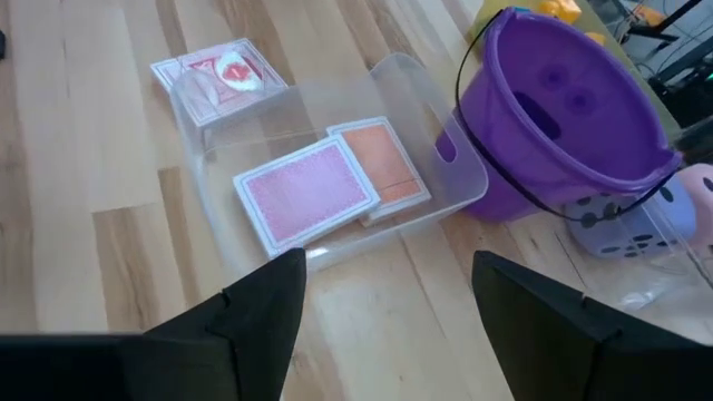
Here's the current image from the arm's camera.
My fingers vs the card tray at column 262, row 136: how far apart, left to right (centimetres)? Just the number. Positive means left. 9.2
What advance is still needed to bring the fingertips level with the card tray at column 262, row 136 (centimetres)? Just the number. 21.7
